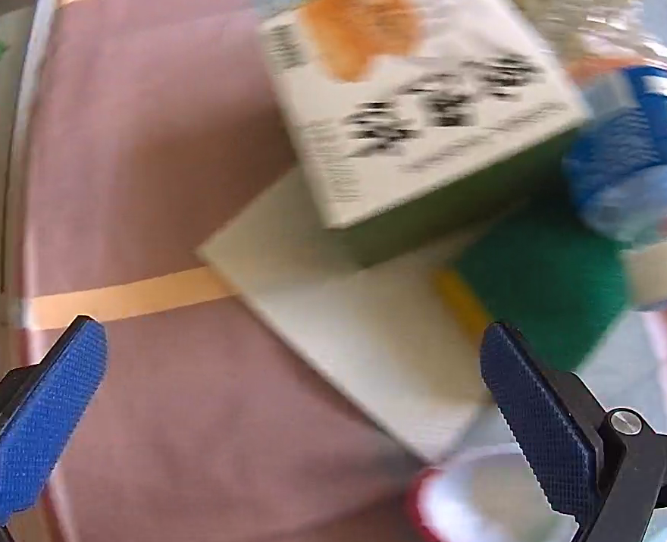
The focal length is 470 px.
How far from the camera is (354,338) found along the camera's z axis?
7.61 inches

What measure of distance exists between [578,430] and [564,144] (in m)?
0.109

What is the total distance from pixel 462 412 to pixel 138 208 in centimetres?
17.1

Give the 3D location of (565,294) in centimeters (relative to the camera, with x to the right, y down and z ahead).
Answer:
(9.6, 1.3, 17.7)

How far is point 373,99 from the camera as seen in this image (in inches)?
5.94

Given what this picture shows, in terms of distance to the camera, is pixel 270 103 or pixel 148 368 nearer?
pixel 148 368

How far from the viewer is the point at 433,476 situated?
161 mm

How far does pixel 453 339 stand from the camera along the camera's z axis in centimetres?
19.7

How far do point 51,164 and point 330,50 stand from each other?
0.152m

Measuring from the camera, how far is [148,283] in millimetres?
193

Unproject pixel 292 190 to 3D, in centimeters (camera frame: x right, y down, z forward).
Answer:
(-1.9, -3.7, 21.0)

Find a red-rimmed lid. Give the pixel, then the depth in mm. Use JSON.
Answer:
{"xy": [479, 515], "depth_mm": 174}

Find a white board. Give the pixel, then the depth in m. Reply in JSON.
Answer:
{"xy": [342, 333], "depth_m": 0.194}

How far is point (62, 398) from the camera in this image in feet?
0.281

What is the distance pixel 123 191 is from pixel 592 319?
21.8 cm

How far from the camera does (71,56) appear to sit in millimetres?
219

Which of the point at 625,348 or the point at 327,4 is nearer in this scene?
the point at 327,4

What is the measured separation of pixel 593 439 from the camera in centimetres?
7.1
